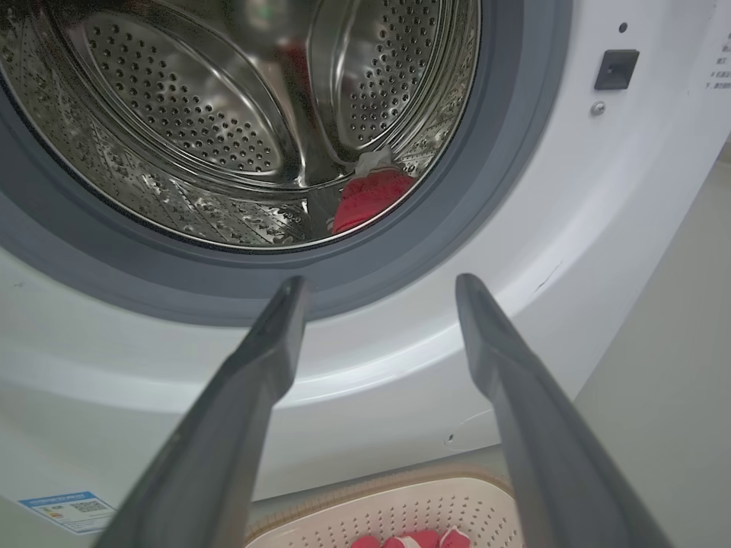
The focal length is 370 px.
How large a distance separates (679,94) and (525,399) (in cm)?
24.2

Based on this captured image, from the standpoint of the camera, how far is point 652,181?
238 mm

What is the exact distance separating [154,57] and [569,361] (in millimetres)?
652

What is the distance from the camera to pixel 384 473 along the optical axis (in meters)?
0.468

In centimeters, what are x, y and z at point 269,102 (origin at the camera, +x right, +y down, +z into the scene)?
(-15.5, -27.7, 60.8)

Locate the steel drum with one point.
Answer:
[209,114]

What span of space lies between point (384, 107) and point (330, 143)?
0.378 ft

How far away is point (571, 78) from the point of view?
20.4cm

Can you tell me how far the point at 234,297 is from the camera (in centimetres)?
27.9

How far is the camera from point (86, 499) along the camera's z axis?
38.4cm

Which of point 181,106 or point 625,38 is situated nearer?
point 625,38

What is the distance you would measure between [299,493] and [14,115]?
1.485ft

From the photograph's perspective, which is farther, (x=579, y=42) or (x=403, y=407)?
(x=403, y=407)

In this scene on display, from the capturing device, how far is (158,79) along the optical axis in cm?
53.4

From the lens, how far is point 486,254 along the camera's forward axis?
11.21 inches

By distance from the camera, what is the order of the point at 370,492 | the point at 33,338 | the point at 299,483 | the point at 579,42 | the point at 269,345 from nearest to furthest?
the point at 269,345
the point at 579,42
the point at 33,338
the point at 370,492
the point at 299,483

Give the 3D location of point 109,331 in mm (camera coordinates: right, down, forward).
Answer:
(-179, 40, 273)

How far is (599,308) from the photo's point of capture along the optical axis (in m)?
0.323
